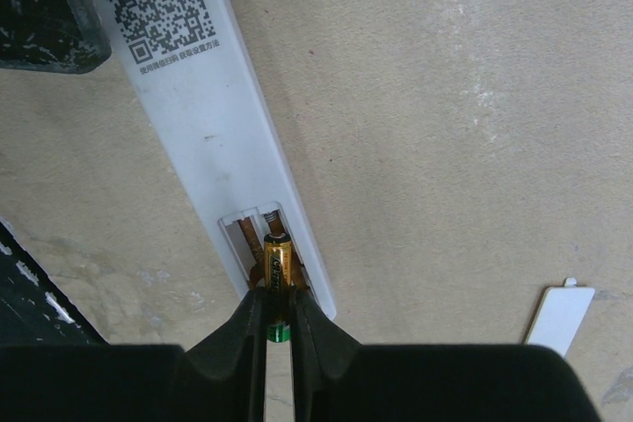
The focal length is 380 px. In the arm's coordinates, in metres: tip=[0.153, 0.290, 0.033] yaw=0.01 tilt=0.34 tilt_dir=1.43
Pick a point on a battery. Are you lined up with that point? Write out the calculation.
Battery: at (279, 245)
Spot straight below the gripper: (280, 283)
Offset right in the image ≈ 0.000 m
Offset up in the image ≈ 0.017 m
Image right, in the arm's axes = (cos(yaw), sin(yaw)) = (cos(0.01), sin(0.01)) = (1.000, 0.010)
Image up, in the arm's axes = (-sin(yaw), cos(yaw)) = (-0.010, 1.000)
Move = offset right × image right + offset up × image up = 0.000 × (1.000, 0.010) + 0.017 × (-0.010, 1.000) = (0.000, 0.017) m
Target = tip + move = (0.153, 0.290) + (0.000, 0.017) = (0.153, 0.307) m
Length of the move = √(0.000² + 0.017²) = 0.017 m
Lined up (within 0.02 m)? 0.017 < 0.02, so yes
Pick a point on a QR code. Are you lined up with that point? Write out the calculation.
QR code: at (164, 24)
Spot straight below the gripper: (280, 283)
Offset right in the image ≈ -0.031 m
Offset up in the image ≈ 0.090 m
Image right, in the arm's axes = (cos(yaw), sin(yaw)) = (cos(0.01), sin(0.01)) = (1.000, 0.010)
Image up, in the arm's axes = (-sin(yaw), cos(yaw)) = (-0.010, 1.000)
Move = offset right × image right + offset up × image up = -0.031 × (1.000, 0.010) + 0.090 × (-0.010, 1.000) = (-0.032, 0.090) m
Target = tip + move = (0.153, 0.290) + (-0.032, 0.090) = (0.121, 0.380) m
Length of the move = √((-0.032)² + 0.090²) = 0.096 m
Lined up (within 0.02 m)? 0.096 ≥ 0.02, so no
